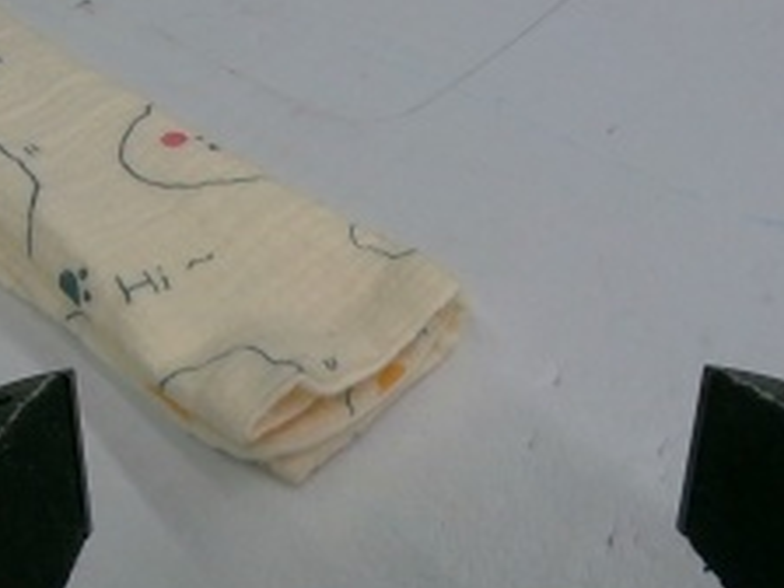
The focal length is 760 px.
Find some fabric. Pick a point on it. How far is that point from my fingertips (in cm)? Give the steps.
Where the fingertips would meet: pixel (363, 439), depth ≈ 11.2 cm
Fabric: pixel (264, 313), depth ≈ 18.1 cm
Forward = object depth - fingertip depth = 18.1 - 11.2 = 6.9 cm
Right of the fingertips ≈ -1.8 cm
Down from the fingertips ≈ -2.5 cm
Total distance = √(forward² + right² + down²) = √(6.9² + (-1.8)² + (-2.5)²) = 7.6 cm
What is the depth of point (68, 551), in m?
0.094
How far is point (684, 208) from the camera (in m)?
0.214
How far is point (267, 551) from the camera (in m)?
0.168
